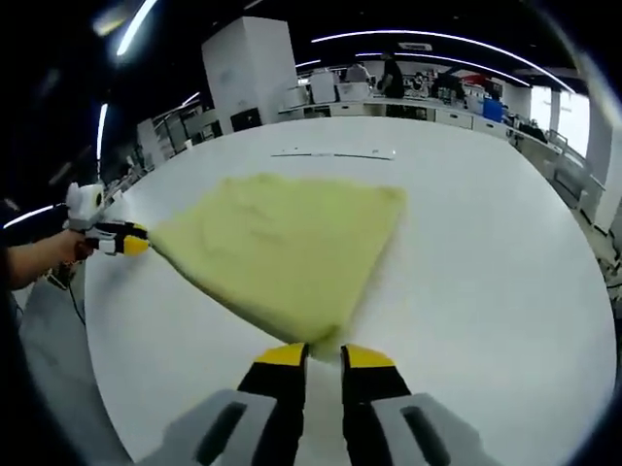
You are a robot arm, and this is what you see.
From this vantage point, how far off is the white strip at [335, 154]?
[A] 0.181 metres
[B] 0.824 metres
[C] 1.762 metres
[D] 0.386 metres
D
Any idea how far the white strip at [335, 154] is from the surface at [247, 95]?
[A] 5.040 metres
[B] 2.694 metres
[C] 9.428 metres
B
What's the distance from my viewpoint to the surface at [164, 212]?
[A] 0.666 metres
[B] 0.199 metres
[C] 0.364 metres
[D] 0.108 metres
C
